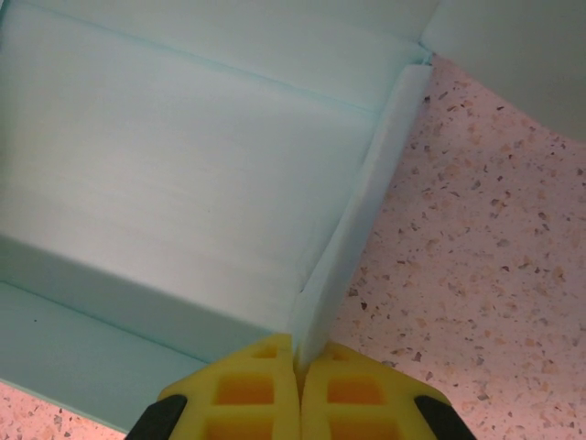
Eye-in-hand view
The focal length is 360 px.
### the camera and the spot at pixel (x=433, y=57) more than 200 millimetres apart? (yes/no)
no

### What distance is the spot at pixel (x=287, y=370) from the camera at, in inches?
about 2.9 inches

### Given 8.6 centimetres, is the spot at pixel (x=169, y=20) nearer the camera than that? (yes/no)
no

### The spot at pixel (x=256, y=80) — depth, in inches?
about 4.8 inches

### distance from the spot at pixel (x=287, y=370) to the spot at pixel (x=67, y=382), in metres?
about 0.088 metres

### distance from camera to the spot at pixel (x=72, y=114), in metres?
about 0.131 metres

